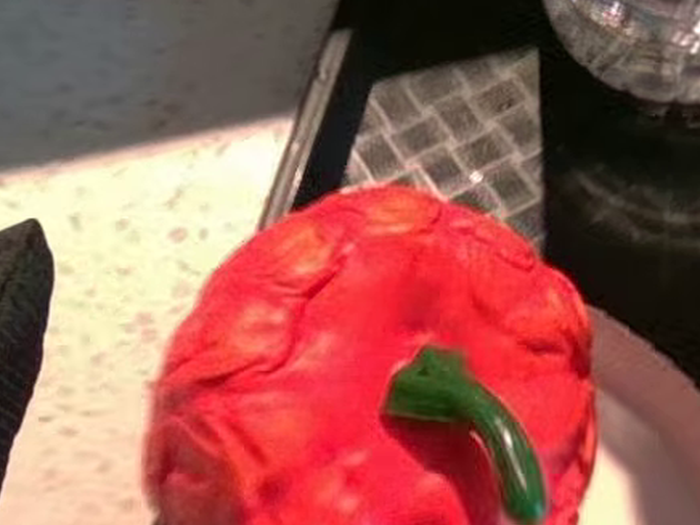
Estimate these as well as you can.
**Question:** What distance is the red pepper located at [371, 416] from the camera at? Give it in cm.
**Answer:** The range from the camera to the red pepper located at [371, 416] is 15.3 centimetres.

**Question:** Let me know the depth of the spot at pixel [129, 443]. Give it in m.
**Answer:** The range from the camera to the spot at pixel [129, 443] is 0.229 metres.

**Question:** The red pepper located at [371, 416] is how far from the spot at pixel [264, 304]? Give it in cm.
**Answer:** Measured in 3D, the distance from the spot at pixel [264, 304] to the red pepper located at [371, 416] is 2.3 centimetres.

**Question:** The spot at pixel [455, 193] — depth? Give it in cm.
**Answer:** The camera sees the spot at pixel [455, 193] at a depth of 24.8 centimetres.

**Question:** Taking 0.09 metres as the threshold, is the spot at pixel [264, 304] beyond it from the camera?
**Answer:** Yes.

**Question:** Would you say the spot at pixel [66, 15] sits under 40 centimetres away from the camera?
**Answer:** Yes.

